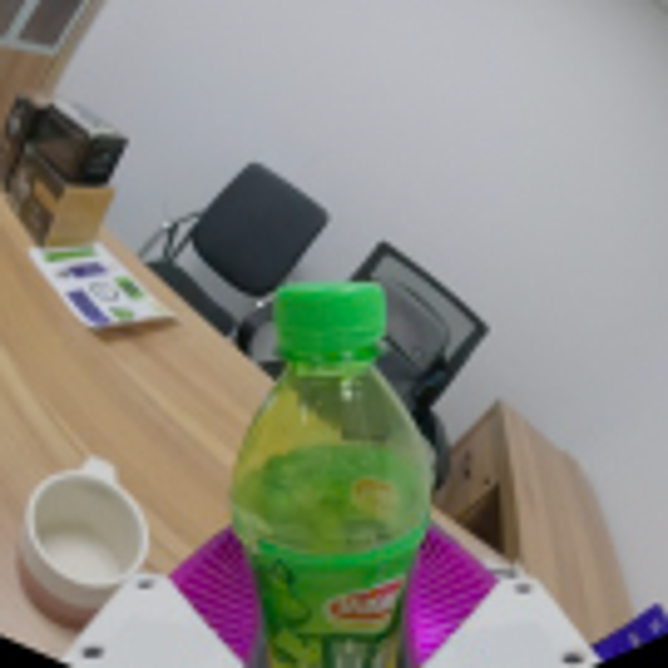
Seen from the camera, the white cup near (86, 536) lies at a depth of 0.7ft.
The picture puts the surface at (403, 141) at a depth of 4.7ft.
Along the camera's viewing axis, the green plastic bottle near (334, 487) is 0.3ft out.
In camera coordinates, the surface at (462, 47) has a depth of 4.2ft.
The white cup near (86, 536) and the green plastic bottle near (334, 487) are 0.8ft apart.
Relative to the camera, the surface at (309, 47) sits at a depth of 4.7ft.
The distance of the surface at (403, 141) from the surface at (586, 477) is about 4.4ft.
distance from the surface at (462, 47) to the surface at (428, 264) is roughly 2.8ft
